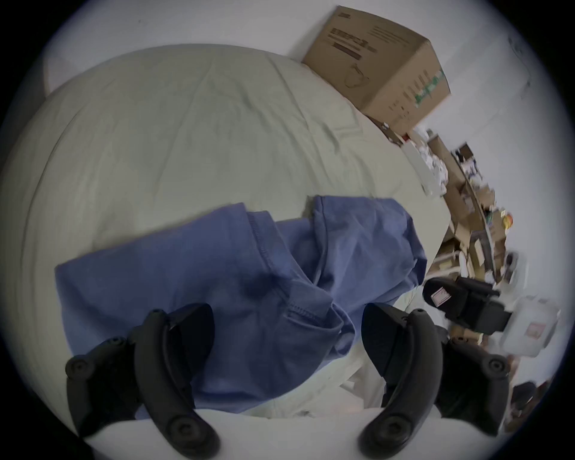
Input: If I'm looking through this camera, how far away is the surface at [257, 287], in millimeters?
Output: Its depth is about 131 mm.
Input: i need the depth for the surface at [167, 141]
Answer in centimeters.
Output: The camera is 15.8 cm from the surface at [167, 141].
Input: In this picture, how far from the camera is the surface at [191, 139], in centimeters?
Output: That's 17.4 cm.
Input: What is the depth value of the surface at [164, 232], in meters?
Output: 0.122 m from the camera.
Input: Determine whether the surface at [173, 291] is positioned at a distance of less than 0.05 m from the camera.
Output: No
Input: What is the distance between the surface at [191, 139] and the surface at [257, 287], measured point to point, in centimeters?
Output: Around 19.4 cm, point to point.
